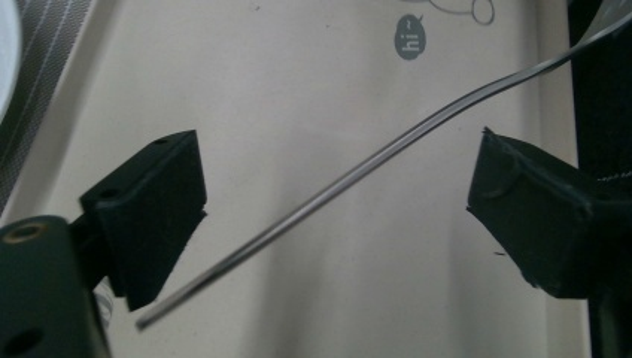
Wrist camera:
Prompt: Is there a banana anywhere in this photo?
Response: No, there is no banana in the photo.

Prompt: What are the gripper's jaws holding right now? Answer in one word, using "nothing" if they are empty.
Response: Nothing

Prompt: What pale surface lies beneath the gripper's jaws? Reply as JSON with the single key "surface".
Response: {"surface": "off-white tray"}

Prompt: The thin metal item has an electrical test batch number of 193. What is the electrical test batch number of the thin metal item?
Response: Its electrical test batch number is 193.

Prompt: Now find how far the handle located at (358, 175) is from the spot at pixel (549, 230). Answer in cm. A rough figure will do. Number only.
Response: 10

